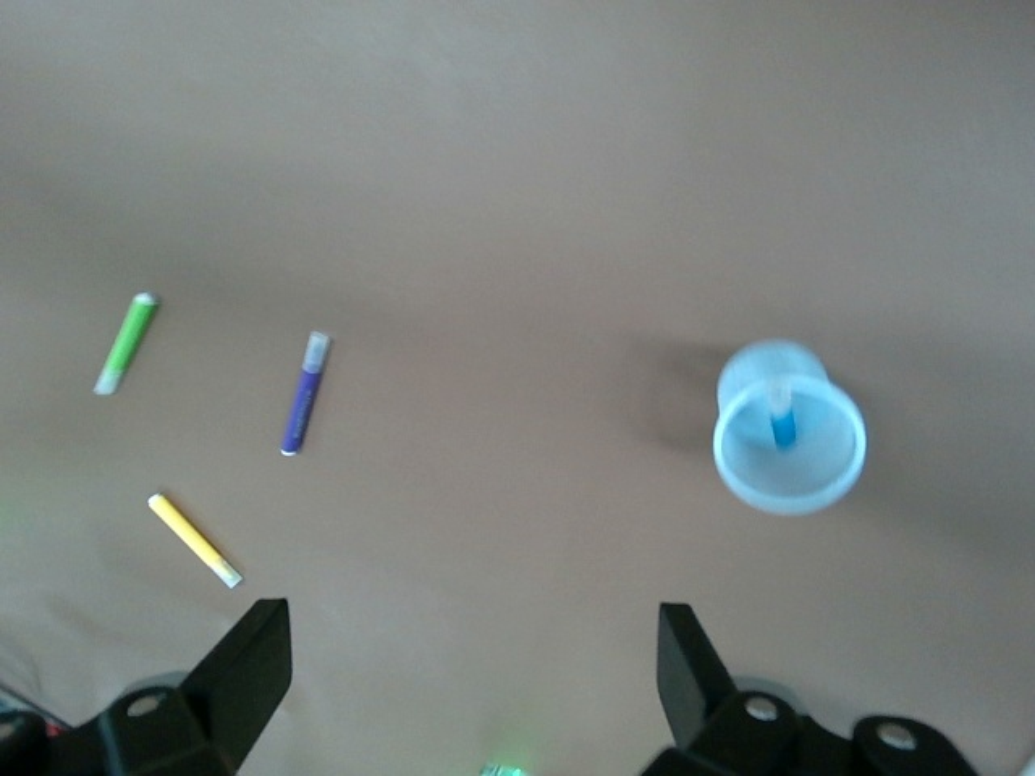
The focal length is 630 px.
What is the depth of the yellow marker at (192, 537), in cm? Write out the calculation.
Actual size ~ 13.2 cm
Opposite edges: (153, 497), (237, 584)
Size in the image = sqrt((237 - 153)**2 + (584 - 497)**2) = 121 px
Distance from the camera = focal length * actual size / size in the image = 630 * 13.2 / 121 = 68.7 cm
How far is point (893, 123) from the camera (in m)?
0.40
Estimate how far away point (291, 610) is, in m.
0.69
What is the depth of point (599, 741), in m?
0.64
